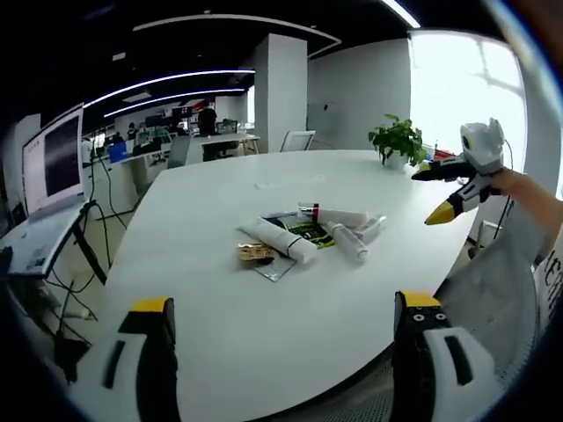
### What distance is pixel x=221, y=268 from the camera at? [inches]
approx. 11.9 inches

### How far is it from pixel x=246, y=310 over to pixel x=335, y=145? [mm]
approx. 3463 millimeters

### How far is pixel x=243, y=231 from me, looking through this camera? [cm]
approx. 40.4 centimeters

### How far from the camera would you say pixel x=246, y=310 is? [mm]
approx. 230 millimeters

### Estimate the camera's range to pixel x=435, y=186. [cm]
approx. 74.2 centimeters

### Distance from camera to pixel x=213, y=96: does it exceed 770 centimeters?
no

